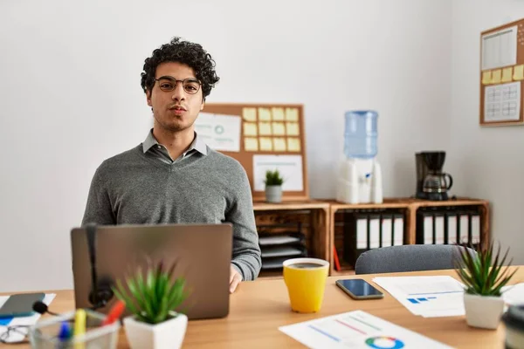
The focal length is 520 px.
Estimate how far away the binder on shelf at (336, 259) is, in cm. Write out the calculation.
Opposite edges: (334, 245), (338, 271)
True span ≈ 15.3 cm
Span in the image = √((338 − 334)² + (271 − 245)²) = 26 px
Depth = focal length × true span ÷ span in the image = 520 × 15.3 ÷ 26 = 306.0 cm
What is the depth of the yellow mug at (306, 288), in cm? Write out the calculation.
Opposite edges: (306, 257), (306, 313)
True span ≈ 12.4 cm
Span in the image = 313 − 257 = 56 px
Depth = focal length × true span ÷ span in the image = 520 × 12.4 ÷ 56 = 115.1 cm
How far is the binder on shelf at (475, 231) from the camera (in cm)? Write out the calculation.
Opposite edges: (475, 214), (475, 244)
True span ≈ 17.6 cm
Span in the image = 244 − 214 = 30 px
Depth = focal length × true span ÷ span in the image = 520 × 17.6 ÷ 30 = 305.1 cm
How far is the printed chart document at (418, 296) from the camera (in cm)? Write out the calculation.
Opposite edges: (377, 285), (461, 283)
True span ≈ 21.2 cm
Span in the image = √((461 − 377)² + (285 − 283)²) = 84 px
Depth = focal length × true span ÷ span in the image = 520 × 21.2 ÷ 84 = 131.2 cm
